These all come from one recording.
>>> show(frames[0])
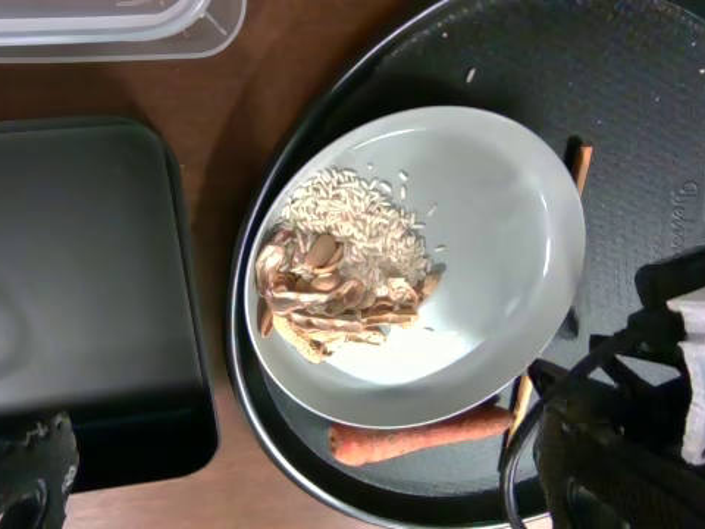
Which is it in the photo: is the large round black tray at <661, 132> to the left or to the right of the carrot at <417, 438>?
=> Right.
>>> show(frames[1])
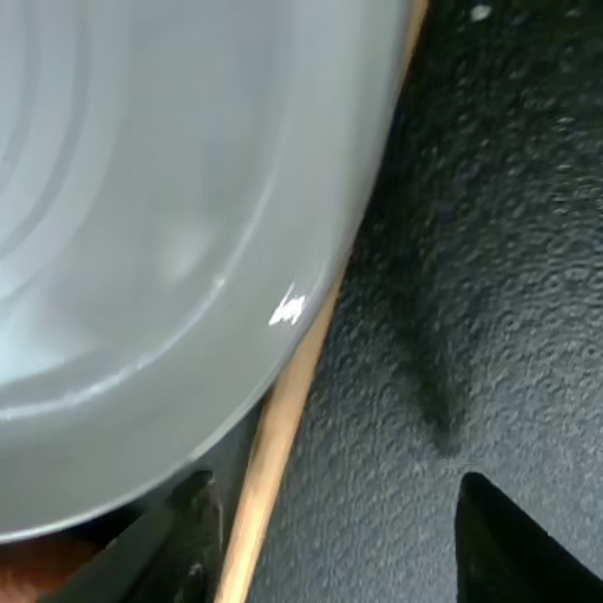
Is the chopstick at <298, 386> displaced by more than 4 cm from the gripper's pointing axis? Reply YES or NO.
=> NO.
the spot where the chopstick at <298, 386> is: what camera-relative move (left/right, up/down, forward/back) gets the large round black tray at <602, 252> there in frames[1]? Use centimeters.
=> 4.9 cm left; 2.3 cm down; 1.4 cm forward.
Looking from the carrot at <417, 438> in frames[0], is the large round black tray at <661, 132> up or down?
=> Up.
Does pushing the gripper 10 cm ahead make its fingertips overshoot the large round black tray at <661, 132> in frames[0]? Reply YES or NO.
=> NO.
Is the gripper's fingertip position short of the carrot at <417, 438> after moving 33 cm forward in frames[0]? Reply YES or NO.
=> NO.
